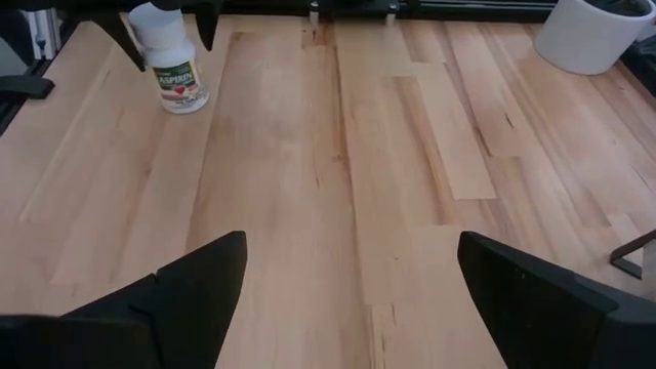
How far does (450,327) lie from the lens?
9.40 inches

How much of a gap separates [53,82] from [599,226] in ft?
1.869

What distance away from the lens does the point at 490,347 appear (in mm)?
232

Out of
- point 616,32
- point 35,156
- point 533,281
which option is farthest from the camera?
point 616,32

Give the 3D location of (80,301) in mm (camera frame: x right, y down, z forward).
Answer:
(-175, 82, 234)

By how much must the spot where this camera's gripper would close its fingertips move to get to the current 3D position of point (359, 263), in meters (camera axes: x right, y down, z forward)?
(0.016, 0.042, 0.153)

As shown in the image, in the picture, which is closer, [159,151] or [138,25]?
[138,25]

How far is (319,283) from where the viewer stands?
25.2 centimetres

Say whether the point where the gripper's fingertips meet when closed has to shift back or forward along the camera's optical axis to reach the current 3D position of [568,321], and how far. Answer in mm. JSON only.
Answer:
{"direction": "back", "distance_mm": 44}

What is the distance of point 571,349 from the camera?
2.55 inches

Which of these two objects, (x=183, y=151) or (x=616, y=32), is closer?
(x=183, y=151)

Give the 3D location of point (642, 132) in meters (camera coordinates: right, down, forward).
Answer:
(0.354, -0.061, 0.369)

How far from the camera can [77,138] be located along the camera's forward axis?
319mm

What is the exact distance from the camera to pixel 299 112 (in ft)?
1.170

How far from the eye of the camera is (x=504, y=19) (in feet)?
1.595

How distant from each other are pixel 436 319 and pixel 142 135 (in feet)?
1.020

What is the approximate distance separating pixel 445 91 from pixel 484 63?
0.293 ft

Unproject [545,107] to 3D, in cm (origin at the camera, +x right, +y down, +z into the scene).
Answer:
(25.7, -9.3, 38.5)

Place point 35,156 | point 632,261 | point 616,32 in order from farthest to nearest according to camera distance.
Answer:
point 616,32 → point 35,156 → point 632,261

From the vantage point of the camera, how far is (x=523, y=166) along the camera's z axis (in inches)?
13.01

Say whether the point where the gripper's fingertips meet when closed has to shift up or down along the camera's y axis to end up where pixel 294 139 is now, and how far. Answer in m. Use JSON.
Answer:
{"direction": "up", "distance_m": 0.066}

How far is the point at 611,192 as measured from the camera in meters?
0.318

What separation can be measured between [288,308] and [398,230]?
11.0 cm

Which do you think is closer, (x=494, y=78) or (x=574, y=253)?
(x=574, y=253)

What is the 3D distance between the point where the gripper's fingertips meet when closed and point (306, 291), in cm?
15.3

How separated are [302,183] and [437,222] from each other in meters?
0.123
